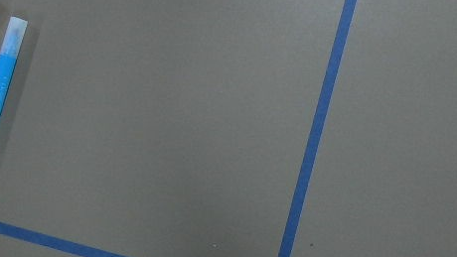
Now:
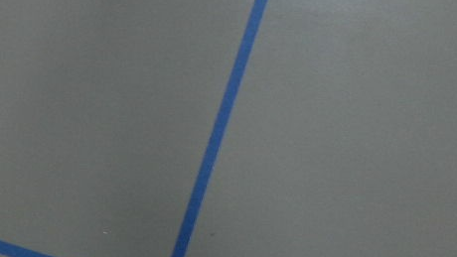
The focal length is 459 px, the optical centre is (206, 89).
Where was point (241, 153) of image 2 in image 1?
[334, 169]
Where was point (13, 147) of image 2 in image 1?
[126, 171]
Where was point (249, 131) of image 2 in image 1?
[340, 148]
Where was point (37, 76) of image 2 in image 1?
[143, 106]
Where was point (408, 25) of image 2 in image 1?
out of view
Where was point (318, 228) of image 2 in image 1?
[406, 234]
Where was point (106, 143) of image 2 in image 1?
[210, 164]
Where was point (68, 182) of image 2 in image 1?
[177, 201]
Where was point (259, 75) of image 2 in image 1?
[346, 97]
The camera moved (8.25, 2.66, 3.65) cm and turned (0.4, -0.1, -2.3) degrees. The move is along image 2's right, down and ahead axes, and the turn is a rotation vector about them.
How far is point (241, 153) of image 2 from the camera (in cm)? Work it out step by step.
In image 1: (334, 169)
Lens distortion: small
With the camera's turn undone = (334, 169) rotated by (-0.4, 0.1, 2.3) degrees = (332, 177)
Shift in x = 332 − 241 = 91 px
Pixels from centre = 332 − 206 = 126 px
Depth = (focal length × move right − pixels from centre × move ahead) / shift = (459 × 8.25 − 126 × 3.65) / 91 = (3786.75 − 459.9) / 91 = 3326.85 / 91 = 36.6 cm
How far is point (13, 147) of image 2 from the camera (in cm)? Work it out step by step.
In image 1: (126, 171)
Lens distortion: small
With the camera's turn undone = (126, 171) rotated by (-0.4, 0.1, 2.3) degrees = (123, 171)
Shift in x = 123 − 13 = 110 px
Pixels from centre = 123 − 206 = -83 px
Depth = (focal length × move right − pixels from centre × move ahead) / shift = (459 × 8.25 − (-83) × 3.65) / 110 = (3786.75 − (-302.95)) / 110 = 4089.7 / 110 = 37.2 cm
